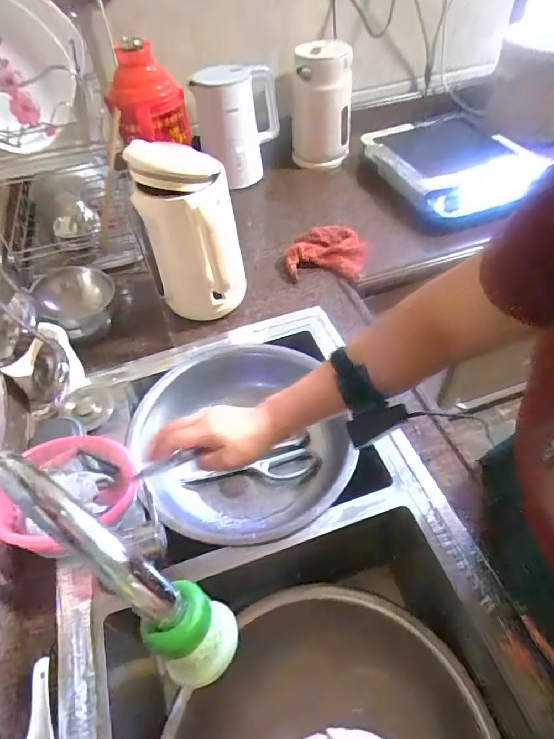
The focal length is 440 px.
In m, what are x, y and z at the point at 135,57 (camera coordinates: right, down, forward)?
(-0.235, -0.519, 0.735)

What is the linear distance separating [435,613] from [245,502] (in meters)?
0.29

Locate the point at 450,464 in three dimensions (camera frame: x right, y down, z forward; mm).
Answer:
(240, 131, 609)

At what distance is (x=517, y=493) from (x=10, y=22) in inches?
36.94

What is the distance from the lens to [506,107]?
1104 mm

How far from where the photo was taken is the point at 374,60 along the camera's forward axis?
112.6 centimetres

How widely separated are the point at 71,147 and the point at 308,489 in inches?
27.16

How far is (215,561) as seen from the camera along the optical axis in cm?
53.5

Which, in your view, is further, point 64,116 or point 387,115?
point 387,115

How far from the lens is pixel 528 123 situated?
1094 millimetres

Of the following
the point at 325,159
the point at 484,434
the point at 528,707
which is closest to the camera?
the point at 528,707

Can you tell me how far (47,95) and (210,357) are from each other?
0.47 meters

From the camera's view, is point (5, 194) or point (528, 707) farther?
point (5, 194)

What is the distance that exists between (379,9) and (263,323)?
3.182 ft

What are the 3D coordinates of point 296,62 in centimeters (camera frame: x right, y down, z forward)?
(4.8, -77.5, 111.8)

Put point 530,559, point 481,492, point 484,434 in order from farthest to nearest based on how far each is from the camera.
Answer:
point 484,434 → point 481,492 → point 530,559

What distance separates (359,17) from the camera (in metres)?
1.12

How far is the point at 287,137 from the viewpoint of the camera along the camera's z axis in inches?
43.98

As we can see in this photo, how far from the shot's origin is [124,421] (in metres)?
0.69

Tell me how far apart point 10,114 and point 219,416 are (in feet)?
2.00

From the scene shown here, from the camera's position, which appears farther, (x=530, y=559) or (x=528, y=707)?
(x=530, y=559)

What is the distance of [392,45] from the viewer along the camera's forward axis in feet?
3.75

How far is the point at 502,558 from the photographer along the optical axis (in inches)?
20.55
